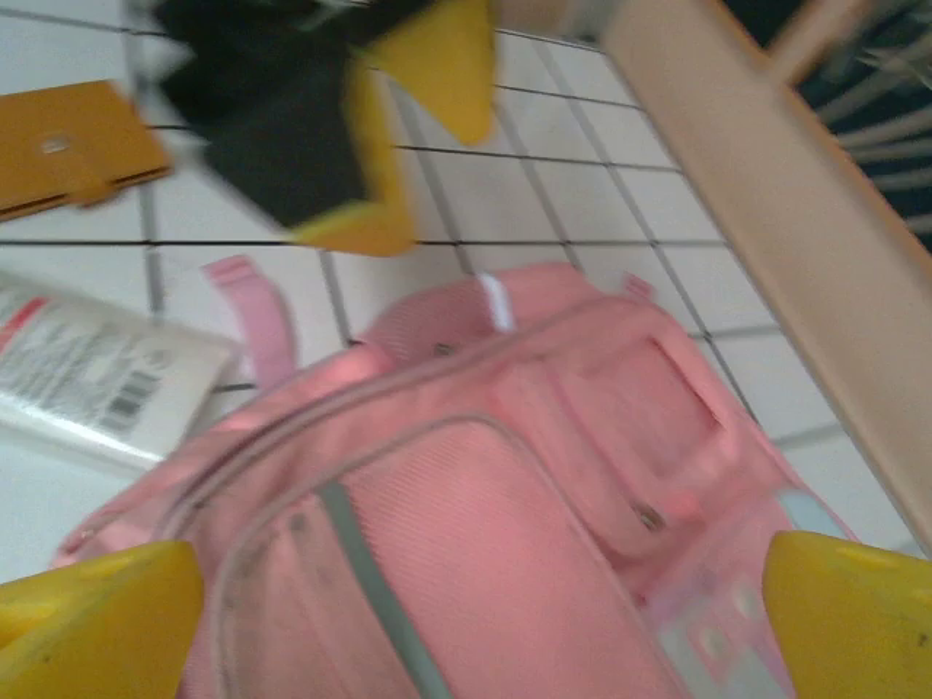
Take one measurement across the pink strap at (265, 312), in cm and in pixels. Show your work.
Actual size ~ 2.7 cm
Edges: (240, 324), (282, 305)
Apparent size = sqrt((282 - 240)**2 + (324 - 305)**2) = 46 px
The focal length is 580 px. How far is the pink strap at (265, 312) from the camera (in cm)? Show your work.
Depth = focal length * actual size / apparent size = 580 * 2.7 / 46 = 34.0 cm
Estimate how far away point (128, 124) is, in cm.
34.8
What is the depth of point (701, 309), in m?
0.493
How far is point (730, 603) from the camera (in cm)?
28.1
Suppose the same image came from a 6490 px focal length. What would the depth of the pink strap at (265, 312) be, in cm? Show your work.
Depth = focal length * actual size / apparent size = 6490 * 2.7 / 46 = 380.9 cm
